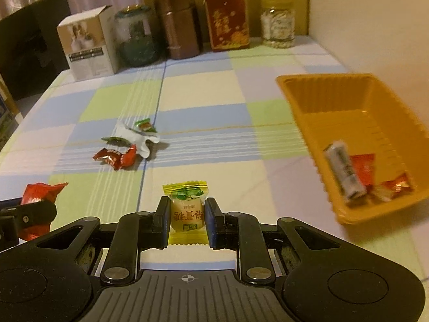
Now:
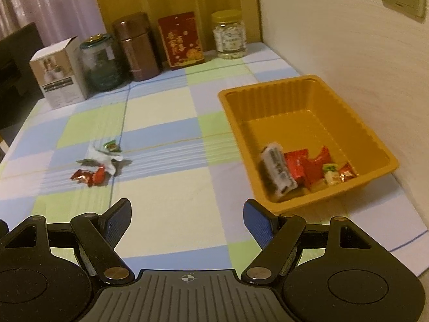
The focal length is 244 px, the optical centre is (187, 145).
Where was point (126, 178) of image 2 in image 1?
[162, 164]
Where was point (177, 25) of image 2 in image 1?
[225, 4]
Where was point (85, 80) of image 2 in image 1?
[116, 53]
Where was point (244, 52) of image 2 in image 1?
[291, 43]
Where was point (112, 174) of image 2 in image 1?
[144, 158]
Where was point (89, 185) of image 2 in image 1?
[115, 168]
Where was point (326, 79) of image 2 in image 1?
[381, 80]
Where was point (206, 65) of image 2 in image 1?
[251, 51]
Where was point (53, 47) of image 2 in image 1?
[84, 13]
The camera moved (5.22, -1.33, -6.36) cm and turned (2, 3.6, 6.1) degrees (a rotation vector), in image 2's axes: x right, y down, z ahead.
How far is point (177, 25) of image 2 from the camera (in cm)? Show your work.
In image 1: (225, 4)
Lens distortion: too large to triangulate
Estimated depth ≈ 62.5 cm
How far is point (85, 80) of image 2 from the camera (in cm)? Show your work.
In image 1: (116, 53)
Lens distortion: too large to triangulate
Estimated depth ≈ 69.5 cm
